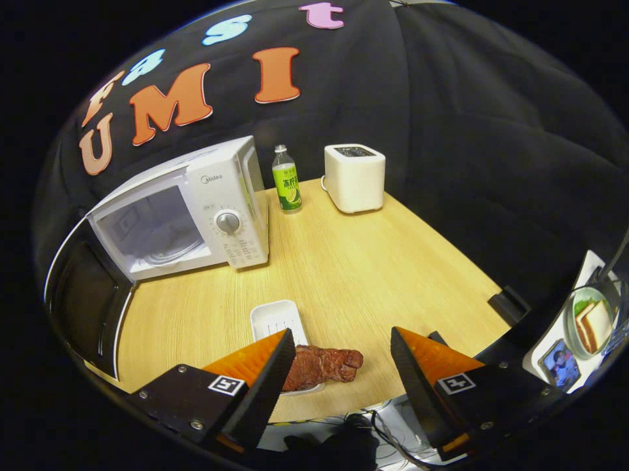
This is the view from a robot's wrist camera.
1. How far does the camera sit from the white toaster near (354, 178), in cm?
~48.5 centimeters.
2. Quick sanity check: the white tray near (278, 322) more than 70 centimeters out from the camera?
No.
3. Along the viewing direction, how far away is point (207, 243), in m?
~0.386 meters.
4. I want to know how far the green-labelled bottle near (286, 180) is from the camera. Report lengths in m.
~0.547 meters.
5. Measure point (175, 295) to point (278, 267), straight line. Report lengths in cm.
~25.1 centimeters.
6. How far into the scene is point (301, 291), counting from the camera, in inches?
~13.9 inches.
